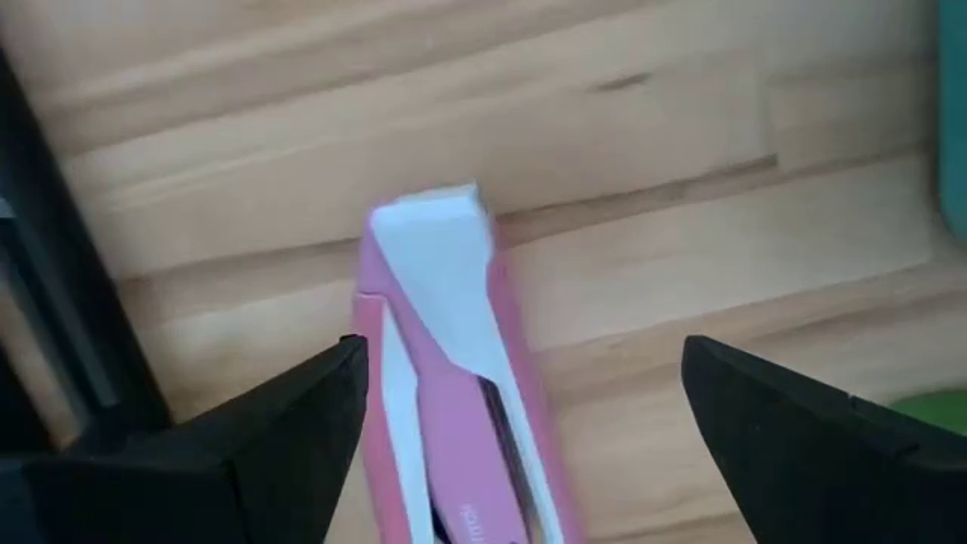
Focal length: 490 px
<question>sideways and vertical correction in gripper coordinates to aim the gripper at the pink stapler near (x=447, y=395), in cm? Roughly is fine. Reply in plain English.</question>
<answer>To center the pink stapler near (x=447, y=395) on the tool axis, the gripper moves 2 centimeters left and 3 centimeters down.</answer>
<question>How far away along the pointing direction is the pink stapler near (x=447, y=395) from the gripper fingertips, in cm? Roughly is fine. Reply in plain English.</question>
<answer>The remaining forward travel before the fingers are even with the pink stapler near (x=447, y=395) is 4 centimeters.</answer>
